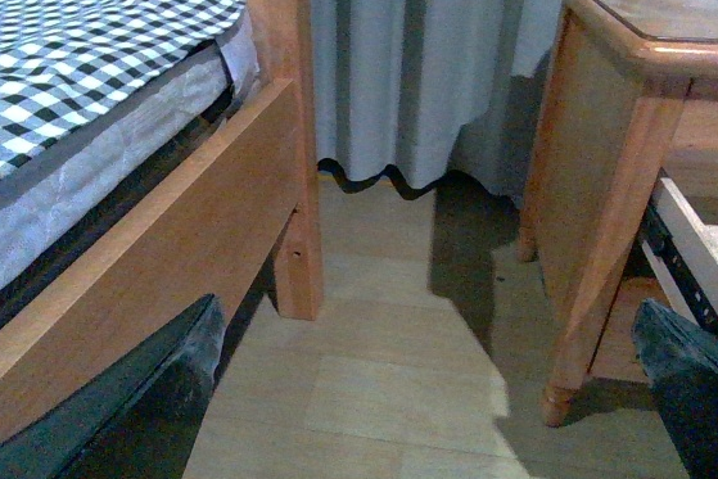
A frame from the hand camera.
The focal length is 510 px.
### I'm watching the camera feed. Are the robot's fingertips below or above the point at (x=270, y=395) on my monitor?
The robot's fingertips appear above the point at (x=270, y=395) in the picture.

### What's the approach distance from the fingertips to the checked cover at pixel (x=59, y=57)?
About 24.9 cm along the axis.

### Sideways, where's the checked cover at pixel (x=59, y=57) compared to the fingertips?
Best guess: 21.0 cm to the left.

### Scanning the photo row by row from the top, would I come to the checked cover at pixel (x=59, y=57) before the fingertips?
Yes.

